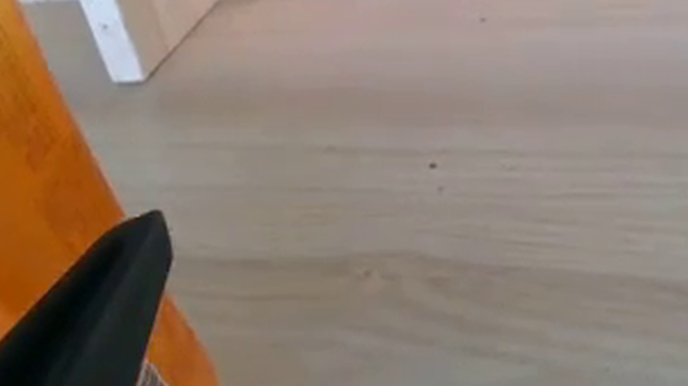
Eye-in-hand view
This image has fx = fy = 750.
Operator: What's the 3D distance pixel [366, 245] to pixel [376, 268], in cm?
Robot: 1.2 centimeters
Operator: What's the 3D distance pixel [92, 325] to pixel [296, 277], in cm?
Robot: 14.4 centimeters
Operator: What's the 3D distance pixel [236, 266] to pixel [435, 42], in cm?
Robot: 16.1 centimeters
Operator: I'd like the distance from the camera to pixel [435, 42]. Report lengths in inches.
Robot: About 13.8 inches.
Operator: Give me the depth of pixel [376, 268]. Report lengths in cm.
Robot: Looks like 23.5 centimeters.
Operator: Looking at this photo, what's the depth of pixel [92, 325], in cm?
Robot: Approximately 9.5 centimeters.
